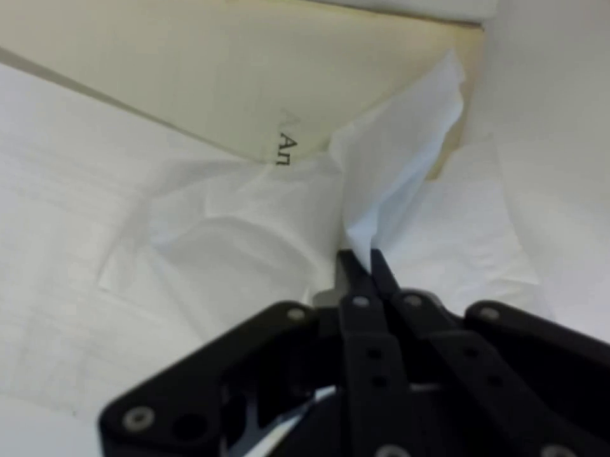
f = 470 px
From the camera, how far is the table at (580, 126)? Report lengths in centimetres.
20.2

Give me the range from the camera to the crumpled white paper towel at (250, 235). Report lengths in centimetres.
18.5

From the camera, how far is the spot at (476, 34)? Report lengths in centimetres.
18.1

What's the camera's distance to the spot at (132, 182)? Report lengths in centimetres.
18.9

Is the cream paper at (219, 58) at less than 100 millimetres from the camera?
no

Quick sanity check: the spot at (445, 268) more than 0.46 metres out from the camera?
no

